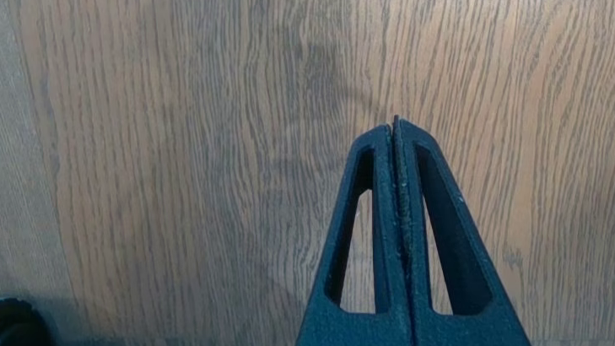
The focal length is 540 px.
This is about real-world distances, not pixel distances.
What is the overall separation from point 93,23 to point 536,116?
0.35m

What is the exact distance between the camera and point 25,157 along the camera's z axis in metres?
0.46

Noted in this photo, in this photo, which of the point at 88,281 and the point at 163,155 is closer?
the point at 163,155

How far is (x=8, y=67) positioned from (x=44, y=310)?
22.5 cm

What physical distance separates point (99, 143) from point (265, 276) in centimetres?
17.8

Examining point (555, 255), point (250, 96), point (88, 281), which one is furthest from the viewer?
point (88, 281)

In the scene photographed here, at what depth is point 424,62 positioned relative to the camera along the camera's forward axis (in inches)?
16.09

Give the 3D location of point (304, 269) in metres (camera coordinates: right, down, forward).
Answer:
(-0.003, 0.085, 0.484)

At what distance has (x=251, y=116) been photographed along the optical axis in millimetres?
434

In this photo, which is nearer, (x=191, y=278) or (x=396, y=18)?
(x=396, y=18)

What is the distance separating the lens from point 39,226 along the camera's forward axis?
0.48 metres

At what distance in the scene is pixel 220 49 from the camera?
0.42 m

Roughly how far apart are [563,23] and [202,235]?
339mm

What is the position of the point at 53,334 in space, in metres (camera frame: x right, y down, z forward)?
(-0.238, 0.151, 0.527)

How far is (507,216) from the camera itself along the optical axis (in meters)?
0.45

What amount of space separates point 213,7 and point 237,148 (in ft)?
0.36

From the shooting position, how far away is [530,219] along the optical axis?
45.5cm

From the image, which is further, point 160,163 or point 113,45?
point 160,163

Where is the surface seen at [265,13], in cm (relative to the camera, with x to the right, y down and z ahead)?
(-3.2, -12.0, 40.4)

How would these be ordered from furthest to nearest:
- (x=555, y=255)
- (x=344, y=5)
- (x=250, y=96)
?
1. (x=555, y=255)
2. (x=250, y=96)
3. (x=344, y=5)

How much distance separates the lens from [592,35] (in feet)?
1.29

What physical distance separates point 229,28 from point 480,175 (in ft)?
0.76

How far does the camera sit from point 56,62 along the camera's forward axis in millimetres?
429
